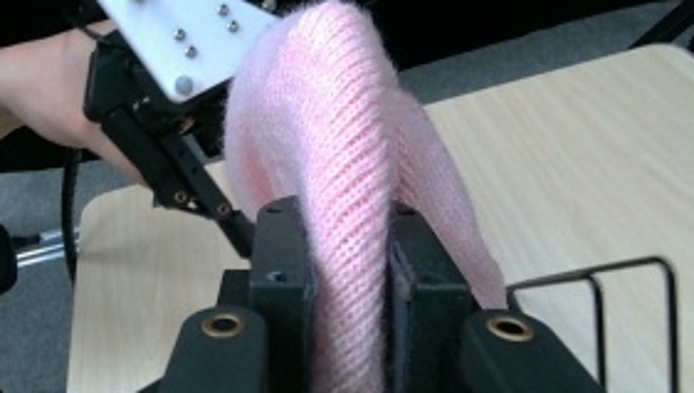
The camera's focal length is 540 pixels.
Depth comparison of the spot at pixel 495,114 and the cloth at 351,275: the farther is the spot at pixel 495,114.
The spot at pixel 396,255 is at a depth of 0.09 metres.
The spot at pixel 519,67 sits 1.43 metres from the camera.
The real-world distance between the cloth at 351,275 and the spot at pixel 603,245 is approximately 0.39 metres.
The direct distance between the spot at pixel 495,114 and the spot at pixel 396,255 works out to 0.46 metres.
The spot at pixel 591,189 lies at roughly 0.46 metres from the camera.
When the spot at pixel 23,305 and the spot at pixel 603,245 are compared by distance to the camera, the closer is the spot at pixel 603,245.
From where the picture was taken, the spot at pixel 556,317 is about 0.39 metres away.
